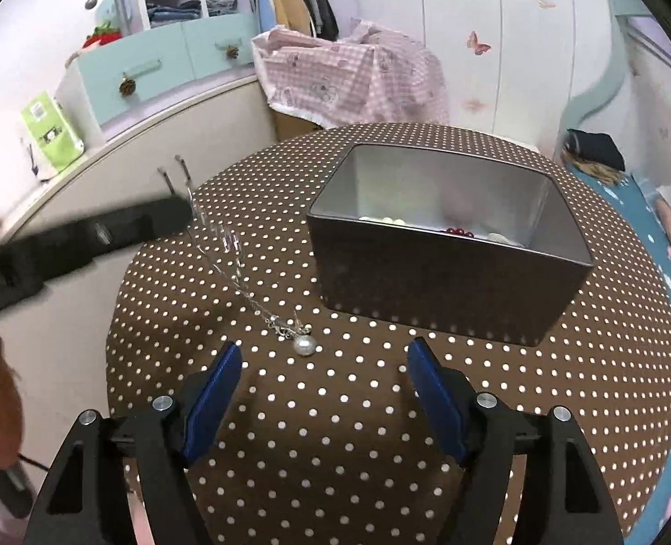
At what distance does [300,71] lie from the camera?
769mm

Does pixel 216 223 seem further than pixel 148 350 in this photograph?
Yes

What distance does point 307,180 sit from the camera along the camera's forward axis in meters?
0.292

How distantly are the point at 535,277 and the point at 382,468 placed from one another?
11.1 centimetres

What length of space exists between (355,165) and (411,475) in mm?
188

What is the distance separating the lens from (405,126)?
1.306 ft

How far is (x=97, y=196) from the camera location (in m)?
0.492

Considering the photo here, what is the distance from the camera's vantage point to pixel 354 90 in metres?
0.728

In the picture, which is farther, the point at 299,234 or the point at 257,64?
the point at 257,64

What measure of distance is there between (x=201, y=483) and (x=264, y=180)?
295 mm

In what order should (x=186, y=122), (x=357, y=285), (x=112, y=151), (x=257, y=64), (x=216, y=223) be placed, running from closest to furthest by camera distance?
1. (x=357, y=285)
2. (x=216, y=223)
3. (x=112, y=151)
4. (x=186, y=122)
5. (x=257, y=64)

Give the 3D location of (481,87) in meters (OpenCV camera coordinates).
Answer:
(0.775, -0.958, 1.093)

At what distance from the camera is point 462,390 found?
0.261ft

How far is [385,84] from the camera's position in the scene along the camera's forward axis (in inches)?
28.42

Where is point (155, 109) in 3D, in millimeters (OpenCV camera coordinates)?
(-548, -509, 631)

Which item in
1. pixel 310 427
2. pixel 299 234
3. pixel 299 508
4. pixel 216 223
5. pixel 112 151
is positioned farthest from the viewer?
pixel 112 151

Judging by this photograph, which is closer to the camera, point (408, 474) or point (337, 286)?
point (408, 474)

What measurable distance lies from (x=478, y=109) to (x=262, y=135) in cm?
112.5

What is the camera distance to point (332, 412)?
12.9 cm

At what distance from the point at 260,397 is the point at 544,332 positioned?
0.163 m

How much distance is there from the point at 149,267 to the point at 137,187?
0.561 m

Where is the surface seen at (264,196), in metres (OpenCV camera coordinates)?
(-0.073, -0.079, 0.278)

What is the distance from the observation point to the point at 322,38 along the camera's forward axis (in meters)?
1.039
